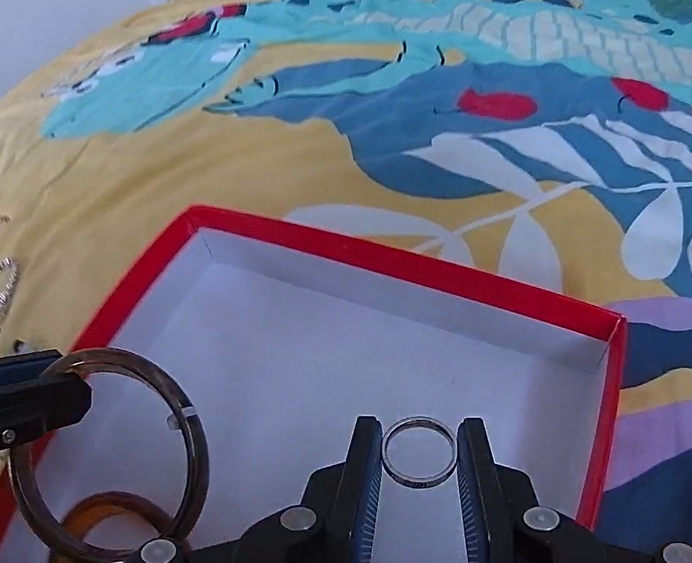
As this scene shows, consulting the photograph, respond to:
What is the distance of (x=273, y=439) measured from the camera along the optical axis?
0.569 feet

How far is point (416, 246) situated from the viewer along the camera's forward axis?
22.7 centimetres

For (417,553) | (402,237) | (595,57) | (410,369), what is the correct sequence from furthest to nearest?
(595,57) → (402,237) → (410,369) → (417,553)

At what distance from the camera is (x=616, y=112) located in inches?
11.63

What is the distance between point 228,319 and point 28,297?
172 mm

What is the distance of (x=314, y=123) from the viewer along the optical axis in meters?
0.324

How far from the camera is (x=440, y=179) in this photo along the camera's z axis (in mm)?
251

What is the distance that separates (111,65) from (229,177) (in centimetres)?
51.9

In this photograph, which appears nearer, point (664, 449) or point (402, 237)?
point (664, 449)

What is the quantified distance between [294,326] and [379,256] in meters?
0.053

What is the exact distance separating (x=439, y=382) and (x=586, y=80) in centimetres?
31.6

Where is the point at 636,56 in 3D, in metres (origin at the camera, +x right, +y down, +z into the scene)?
(0.302, -0.255, 0.384)

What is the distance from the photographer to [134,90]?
0.483 m

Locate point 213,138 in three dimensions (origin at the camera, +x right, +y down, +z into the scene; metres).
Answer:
(-0.108, -0.114, 0.344)

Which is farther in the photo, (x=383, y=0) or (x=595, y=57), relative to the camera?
(x=383, y=0)

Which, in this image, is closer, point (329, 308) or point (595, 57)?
point (329, 308)

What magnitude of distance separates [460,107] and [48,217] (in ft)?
1.123

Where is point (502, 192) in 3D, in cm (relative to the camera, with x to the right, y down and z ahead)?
(8.4, -5.0, 23.7)

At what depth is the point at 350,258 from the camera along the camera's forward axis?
192 millimetres

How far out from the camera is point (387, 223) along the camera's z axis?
23.9 cm

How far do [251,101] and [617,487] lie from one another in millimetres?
386

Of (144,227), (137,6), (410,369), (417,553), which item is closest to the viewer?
(417,553)

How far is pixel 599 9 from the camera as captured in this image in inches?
20.97
